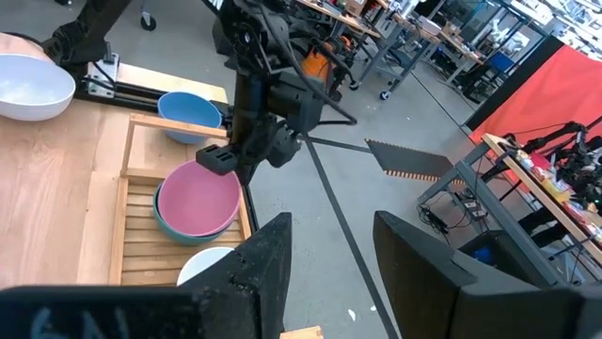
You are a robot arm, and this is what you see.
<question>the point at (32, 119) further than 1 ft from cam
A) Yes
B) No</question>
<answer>A</answer>
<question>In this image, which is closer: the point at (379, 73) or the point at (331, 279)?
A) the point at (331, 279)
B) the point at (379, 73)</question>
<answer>A</answer>
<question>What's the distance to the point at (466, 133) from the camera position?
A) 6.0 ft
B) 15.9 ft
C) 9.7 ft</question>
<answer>B</answer>
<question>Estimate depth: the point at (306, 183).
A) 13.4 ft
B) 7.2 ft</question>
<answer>B</answer>
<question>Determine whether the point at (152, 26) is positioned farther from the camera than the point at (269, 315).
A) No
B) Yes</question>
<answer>B</answer>
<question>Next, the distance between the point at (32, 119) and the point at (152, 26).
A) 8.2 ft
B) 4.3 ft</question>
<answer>A</answer>
